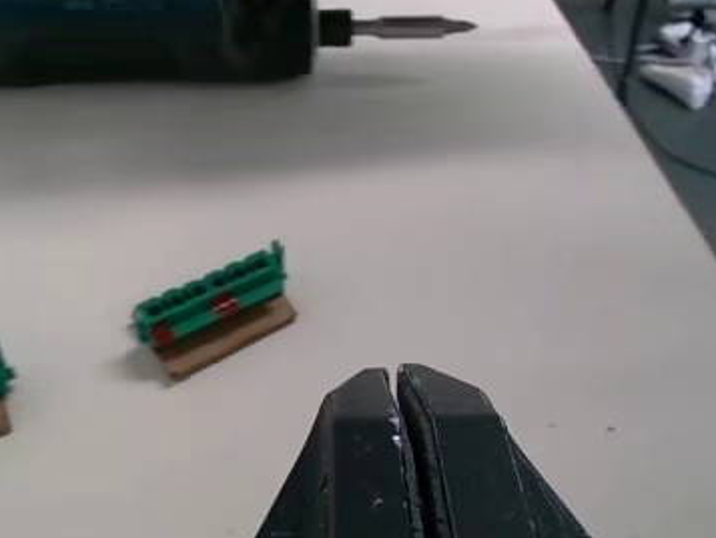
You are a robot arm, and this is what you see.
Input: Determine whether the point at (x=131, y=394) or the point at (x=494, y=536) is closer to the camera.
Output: the point at (x=494, y=536)
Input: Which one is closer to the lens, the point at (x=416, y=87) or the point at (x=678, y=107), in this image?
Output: the point at (x=416, y=87)
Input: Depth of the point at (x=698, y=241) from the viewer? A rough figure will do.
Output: 26 cm
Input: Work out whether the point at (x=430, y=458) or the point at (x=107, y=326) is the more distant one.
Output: the point at (x=107, y=326)
